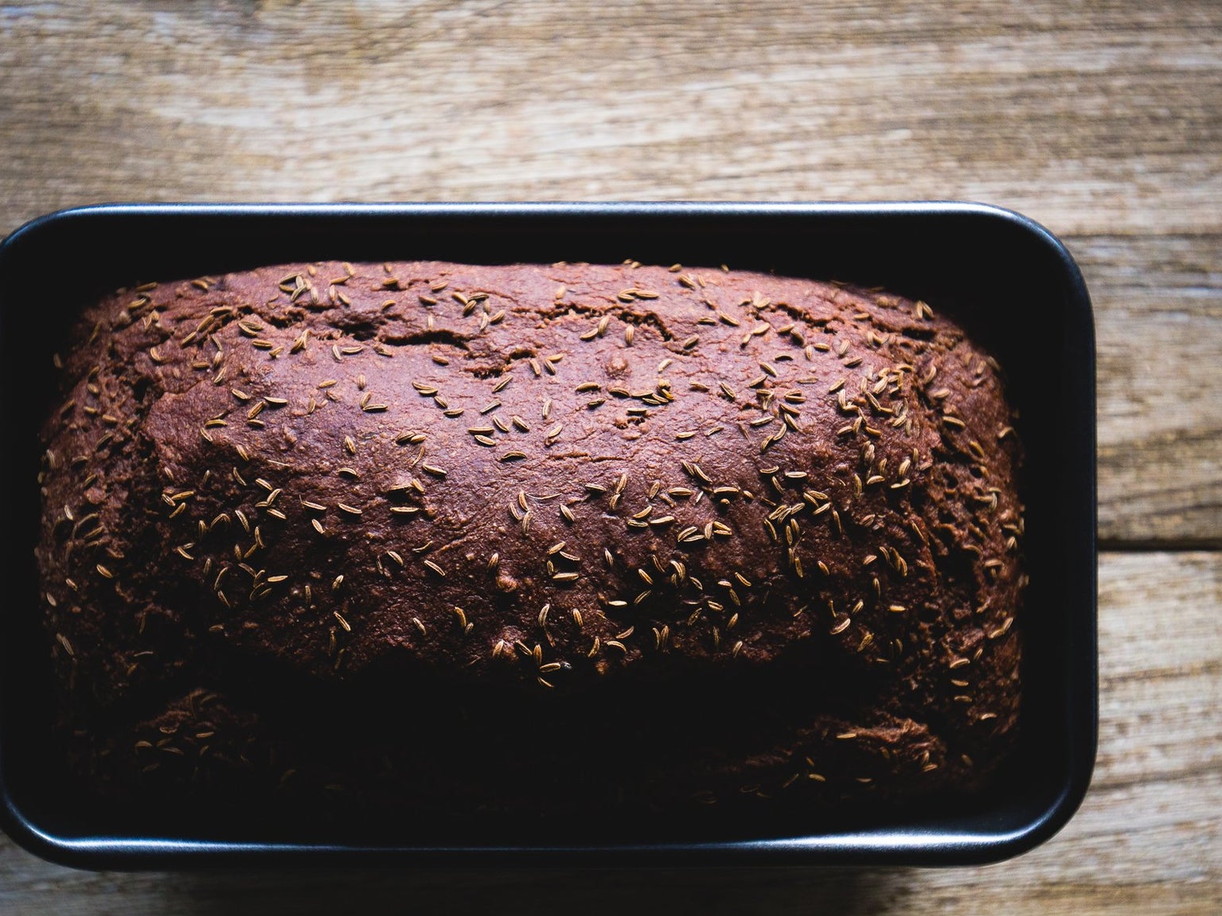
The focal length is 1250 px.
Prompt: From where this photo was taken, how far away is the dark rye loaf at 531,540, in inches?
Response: 9.9 in

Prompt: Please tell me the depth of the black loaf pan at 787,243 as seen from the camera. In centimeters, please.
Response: 28.1 cm

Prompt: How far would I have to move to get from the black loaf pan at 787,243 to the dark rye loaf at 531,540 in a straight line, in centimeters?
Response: 9.2 cm

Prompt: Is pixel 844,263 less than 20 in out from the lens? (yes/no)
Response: yes

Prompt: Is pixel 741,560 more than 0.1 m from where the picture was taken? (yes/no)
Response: yes

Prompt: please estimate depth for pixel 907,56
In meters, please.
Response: 0.328 m

